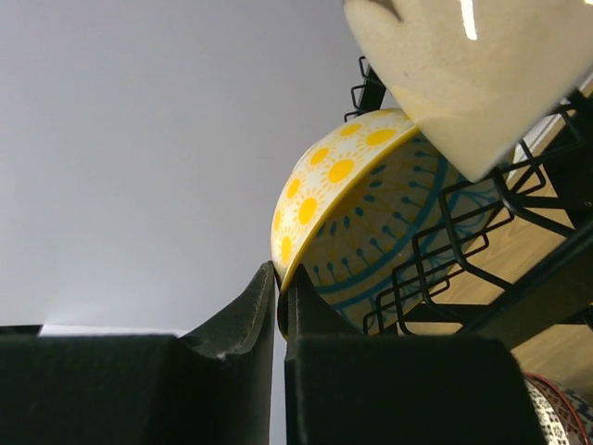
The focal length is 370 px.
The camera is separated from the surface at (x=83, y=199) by 57.5 cm.
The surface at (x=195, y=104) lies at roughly 42.9 cm from the camera.
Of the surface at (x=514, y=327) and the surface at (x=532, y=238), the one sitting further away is the surface at (x=532, y=238).
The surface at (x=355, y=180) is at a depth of 10.9 cm.
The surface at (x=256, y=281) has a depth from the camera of 12.2 cm.
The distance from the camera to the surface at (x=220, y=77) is 40.1 cm.
